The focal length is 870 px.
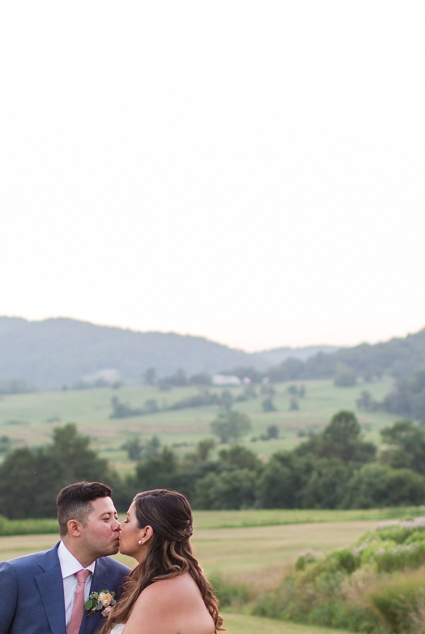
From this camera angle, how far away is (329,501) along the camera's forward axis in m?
47.5

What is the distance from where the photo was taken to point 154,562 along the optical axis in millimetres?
3613

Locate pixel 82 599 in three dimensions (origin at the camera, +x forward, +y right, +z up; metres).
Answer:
(3.78, -0.59, -1.27)

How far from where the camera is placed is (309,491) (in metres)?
48.1

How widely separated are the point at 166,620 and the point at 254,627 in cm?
1352

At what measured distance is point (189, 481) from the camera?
173ft

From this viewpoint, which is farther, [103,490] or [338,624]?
[338,624]

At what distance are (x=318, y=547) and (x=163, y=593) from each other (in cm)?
2382

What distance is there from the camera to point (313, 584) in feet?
56.9

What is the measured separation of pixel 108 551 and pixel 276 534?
30.9 meters

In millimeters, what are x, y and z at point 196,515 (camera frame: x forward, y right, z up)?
(44900, -864, -10529)

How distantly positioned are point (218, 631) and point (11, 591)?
3.11 feet

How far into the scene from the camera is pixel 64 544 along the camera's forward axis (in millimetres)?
3783

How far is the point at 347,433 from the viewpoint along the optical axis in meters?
60.2

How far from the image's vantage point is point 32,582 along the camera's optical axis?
12.1ft

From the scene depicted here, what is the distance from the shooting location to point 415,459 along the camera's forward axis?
57223 millimetres

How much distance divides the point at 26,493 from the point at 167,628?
5186cm

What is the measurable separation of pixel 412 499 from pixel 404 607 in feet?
108

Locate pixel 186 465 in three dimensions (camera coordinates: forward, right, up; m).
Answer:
(56.77, -1.71, -9.97)
